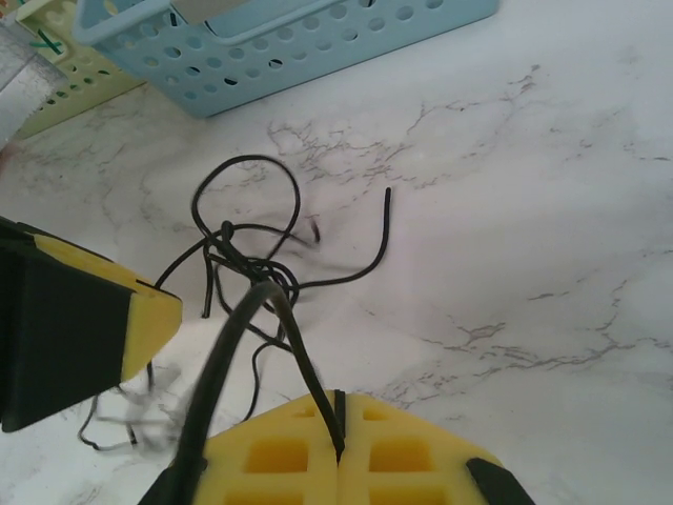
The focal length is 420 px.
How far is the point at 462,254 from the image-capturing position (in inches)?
7.05

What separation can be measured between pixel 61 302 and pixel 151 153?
0.181 meters

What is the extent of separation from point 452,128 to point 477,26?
0.199 ft

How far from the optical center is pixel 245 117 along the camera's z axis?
0.853 ft

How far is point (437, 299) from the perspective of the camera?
177 mm

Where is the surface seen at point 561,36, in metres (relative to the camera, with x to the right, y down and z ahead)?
(0.105, -0.103, 0.193)

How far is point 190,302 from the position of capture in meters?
0.230

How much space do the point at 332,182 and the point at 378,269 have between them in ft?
0.184

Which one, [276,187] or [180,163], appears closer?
[276,187]

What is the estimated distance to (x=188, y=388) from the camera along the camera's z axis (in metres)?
0.213

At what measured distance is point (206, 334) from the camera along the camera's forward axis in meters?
0.219

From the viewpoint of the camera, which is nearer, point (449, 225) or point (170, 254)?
point (449, 225)

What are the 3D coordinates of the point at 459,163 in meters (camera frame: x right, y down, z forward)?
(0.057, -0.043, 0.193)

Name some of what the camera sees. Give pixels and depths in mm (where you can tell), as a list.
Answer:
- blue basket (317, 48): 221 mm
- knot (244, 263)

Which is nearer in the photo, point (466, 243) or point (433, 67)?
point (466, 243)

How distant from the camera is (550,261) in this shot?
0.164 m

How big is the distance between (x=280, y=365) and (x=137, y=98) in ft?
0.800

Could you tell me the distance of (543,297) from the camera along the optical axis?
6.34 inches
